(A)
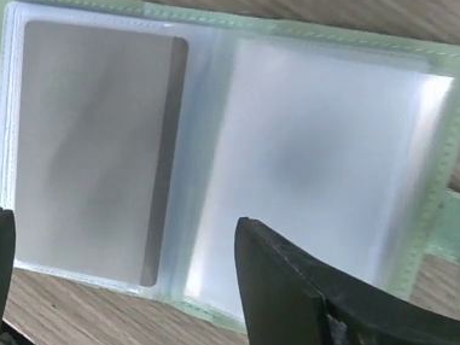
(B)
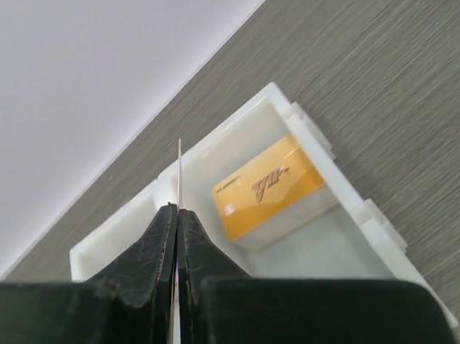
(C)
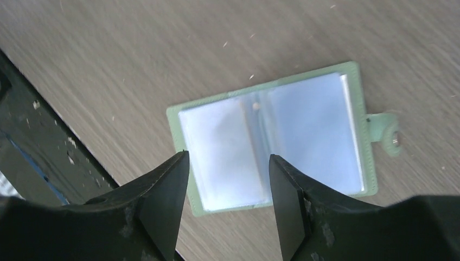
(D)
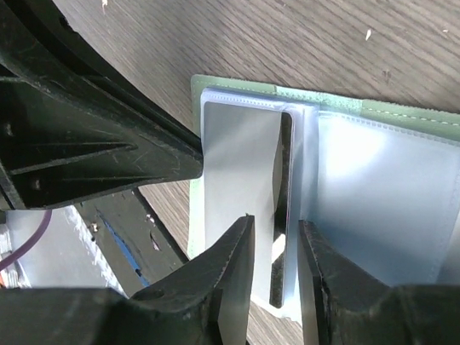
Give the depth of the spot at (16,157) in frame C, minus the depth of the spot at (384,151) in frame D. 144 mm
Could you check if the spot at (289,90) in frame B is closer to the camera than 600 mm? yep
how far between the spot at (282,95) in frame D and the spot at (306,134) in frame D approximately 22 mm
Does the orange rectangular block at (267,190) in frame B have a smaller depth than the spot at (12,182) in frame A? nope
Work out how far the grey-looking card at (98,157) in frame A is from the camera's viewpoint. approximately 171 mm
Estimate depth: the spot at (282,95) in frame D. approximately 150 mm
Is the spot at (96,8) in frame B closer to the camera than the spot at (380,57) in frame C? nope
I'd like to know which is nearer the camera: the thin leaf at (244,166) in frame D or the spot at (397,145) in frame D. the spot at (397,145) in frame D
